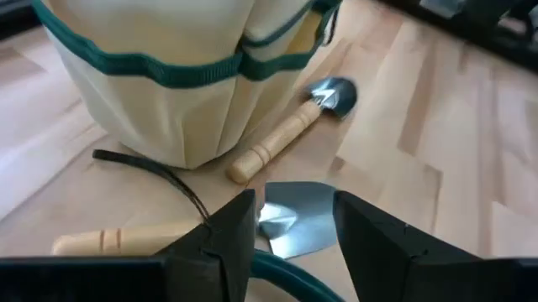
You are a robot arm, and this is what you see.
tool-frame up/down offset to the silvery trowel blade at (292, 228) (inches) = down 2
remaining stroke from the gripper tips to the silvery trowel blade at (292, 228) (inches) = 2
